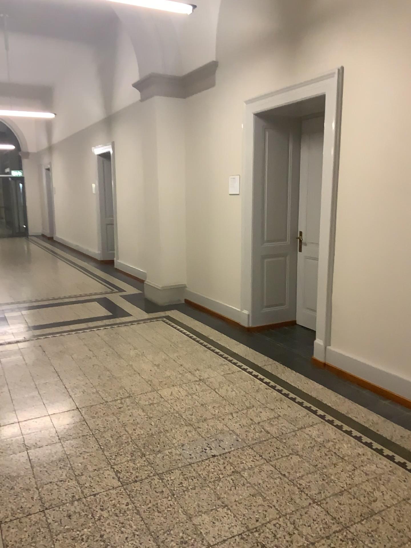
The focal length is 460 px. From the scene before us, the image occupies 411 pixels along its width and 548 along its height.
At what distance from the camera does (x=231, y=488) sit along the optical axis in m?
2.39

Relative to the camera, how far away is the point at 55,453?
8.87ft

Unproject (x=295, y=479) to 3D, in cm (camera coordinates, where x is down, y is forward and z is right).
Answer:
(114, 246, 49)

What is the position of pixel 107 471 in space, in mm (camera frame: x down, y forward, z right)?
(1129, 2535, -543)

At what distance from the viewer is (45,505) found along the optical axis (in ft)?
7.48

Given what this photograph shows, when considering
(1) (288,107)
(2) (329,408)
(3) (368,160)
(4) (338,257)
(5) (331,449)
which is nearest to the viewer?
(5) (331,449)

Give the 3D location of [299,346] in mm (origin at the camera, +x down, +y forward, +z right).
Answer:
(790, 4570, 953)

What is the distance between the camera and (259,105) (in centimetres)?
451

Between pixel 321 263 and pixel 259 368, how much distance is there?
3.50 ft

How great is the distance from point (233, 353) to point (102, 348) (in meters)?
1.29

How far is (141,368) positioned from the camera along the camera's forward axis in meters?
4.03

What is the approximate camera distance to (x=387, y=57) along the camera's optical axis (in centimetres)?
324

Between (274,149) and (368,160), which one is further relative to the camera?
(274,149)

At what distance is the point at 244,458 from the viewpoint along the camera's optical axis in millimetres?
2654

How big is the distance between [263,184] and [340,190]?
3.73ft

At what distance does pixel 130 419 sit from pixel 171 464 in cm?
61

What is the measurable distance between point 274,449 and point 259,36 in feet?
12.5

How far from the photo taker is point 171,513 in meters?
2.21

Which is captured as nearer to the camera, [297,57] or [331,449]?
[331,449]

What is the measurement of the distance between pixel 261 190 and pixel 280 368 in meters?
1.84

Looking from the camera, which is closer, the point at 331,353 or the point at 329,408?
the point at 329,408

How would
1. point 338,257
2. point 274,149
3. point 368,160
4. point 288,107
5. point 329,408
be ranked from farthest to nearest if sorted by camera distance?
point 274,149
point 288,107
point 338,257
point 368,160
point 329,408

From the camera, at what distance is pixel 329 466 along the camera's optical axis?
2572 millimetres
